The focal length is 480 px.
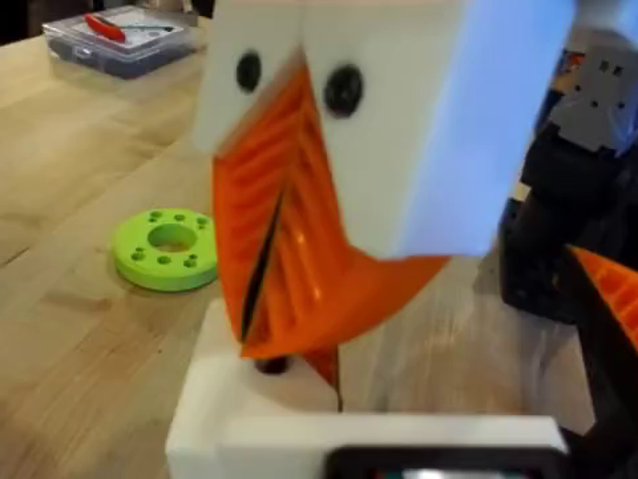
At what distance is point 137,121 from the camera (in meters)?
0.585

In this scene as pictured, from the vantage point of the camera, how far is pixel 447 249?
0.328ft

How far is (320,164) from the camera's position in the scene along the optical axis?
0.394 ft

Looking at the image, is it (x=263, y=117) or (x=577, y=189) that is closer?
(x=263, y=117)

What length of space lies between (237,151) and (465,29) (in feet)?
0.277

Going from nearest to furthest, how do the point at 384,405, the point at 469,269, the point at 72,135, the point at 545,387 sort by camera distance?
the point at 384,405, the point at 545,387, the point at 469,269, the point at 72,135

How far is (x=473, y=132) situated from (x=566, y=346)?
0.384m

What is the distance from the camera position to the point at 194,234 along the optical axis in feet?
1.334

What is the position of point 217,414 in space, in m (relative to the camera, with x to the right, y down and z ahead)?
(-0.020, 0.034, 0.094)

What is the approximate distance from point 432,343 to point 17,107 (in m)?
0.517

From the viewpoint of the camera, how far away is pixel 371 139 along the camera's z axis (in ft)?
0.316

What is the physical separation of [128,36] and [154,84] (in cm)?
8.2

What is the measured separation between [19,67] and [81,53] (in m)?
0.078

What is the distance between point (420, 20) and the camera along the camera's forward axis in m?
0.088

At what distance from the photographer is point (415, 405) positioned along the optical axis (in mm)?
333

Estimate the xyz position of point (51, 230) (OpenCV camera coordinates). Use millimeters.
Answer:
(-219, -7, 403)

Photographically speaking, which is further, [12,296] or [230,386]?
[12,296]

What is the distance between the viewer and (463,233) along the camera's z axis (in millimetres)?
100

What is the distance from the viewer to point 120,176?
486mm

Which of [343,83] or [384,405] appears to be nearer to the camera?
[343,83]

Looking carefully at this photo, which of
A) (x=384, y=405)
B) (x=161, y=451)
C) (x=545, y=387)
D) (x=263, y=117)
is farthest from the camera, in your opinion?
(x=545, y=387)

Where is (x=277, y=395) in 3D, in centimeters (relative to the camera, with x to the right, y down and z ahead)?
(-0.9, 3.3, 10.1)

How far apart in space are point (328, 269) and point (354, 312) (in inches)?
0.46
